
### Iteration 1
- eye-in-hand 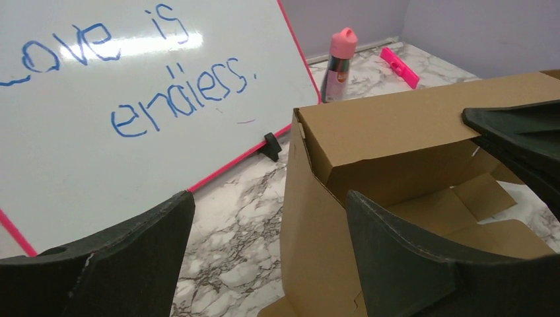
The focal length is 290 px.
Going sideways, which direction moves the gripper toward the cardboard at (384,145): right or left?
right
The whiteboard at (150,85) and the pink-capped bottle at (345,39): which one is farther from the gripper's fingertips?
pink-capped bottle
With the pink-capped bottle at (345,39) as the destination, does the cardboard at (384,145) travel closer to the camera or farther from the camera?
farther

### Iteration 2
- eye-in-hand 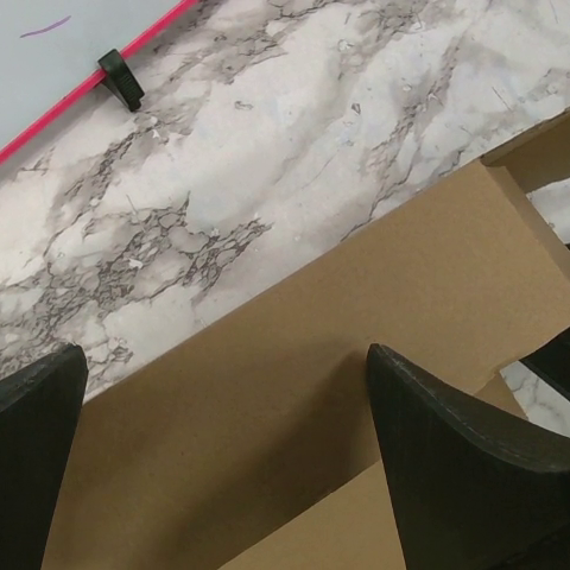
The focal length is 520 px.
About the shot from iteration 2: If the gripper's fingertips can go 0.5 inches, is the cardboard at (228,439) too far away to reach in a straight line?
yes
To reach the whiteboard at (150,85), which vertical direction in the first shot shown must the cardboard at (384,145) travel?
up
